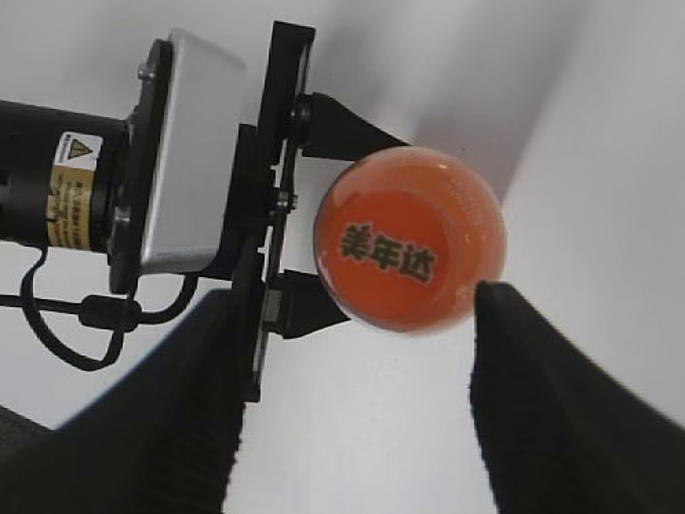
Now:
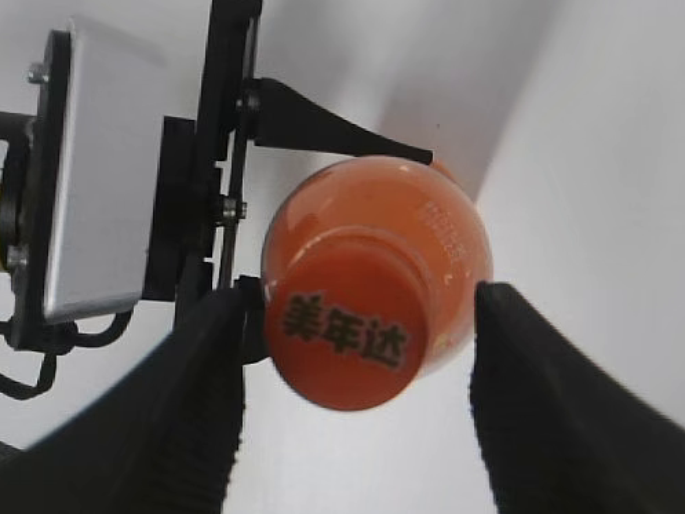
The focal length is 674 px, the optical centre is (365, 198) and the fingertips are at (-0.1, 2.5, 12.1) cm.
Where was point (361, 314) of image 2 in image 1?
[400, 240]
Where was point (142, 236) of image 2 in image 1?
[221, 203]
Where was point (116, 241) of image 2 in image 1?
[200, 206]
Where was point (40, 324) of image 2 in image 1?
[136, 271]
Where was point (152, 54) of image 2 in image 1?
[234, 59]
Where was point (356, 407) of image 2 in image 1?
[395, 316]
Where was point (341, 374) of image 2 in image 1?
[383, 287]
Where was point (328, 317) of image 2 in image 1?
[375, 242]
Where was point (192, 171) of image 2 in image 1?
[255, 166]
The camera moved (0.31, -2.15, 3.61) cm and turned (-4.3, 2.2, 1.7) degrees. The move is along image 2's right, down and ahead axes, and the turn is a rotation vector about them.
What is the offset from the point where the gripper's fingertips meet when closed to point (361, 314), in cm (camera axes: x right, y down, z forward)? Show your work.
Same point in image 1: (400, 240)
Lens distortion: small
With the camera's turn undone = (400, 240) rotated by (4.3, -2.2, -1.7) degrees = (375, 189)
Parallax in y = 189 − 314 = -125 px
Pixels from centre = 189 − 198 = -9 px
Depth = (focal length × move down − pixels from centre × move ahead) ÷ parallax = (674 × (-2.15) − (-9) × 3.61) ÷ (-125) = (-1449.1 − (-32.49)) ÷ (-125) = -1416.61 ÷ (-125) = 11.3 cm
Right of the camera = (x − centre x) × depth ÷ focal length = (361 − 365) × 11.3 ÷ 674 = -0.1 cm
Down from the camera = (y − centre y) × depth ÷ focal length = (314 − 198) × 11.3 ÷ 674 = 1.9 cm
From the fingertips = (right, down, depth) − fingertips = (-0.1, 1.9, 11.3) − (-0.1, 2.5, 12.1) = (0.0, -0.6, -0.8) cm
If I closed now, would that point be between the fingertips? yes
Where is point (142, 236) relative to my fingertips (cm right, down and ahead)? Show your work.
Same point in image 1: (221, 203)
Lens distortion: small
With the camera's turn undone = (221, 203) rotated by (4.3, -2.2, -1.7) degrees = (193, 157)
Parallax in y = 157 − 236 = -79 px
Pixels from centre = 157 − 198 = -41 px
Depth = (focal length × move down − pixels from centre × move ahead) ÷ parallax = (674 × (-2.15) − (-41) × 3.61) ÷ (-79) = (-1449.1 − (-148.01)) ÷ (-79) = -1301.09 ÷ (-79) = 16.5 cm
Right of the camera = (x − centre x) × depth ÷ focal length = (142 − 365) × 16.5 ÷ 674 = -5.5 cm
Down from the camera = (y − centre y) × depth ÷ focal length = (236 − 198) × 16.5 ÷ 674 = 0.9 cm
From the fingertips = (right, down, depth) − fingertips = (-5.5, 0.9, 16.5) − (-0.1, 2.5, 12.1) = (-5.4, -1.6, 4.4) cm
If I closed now, would that point be between the fingertips? no
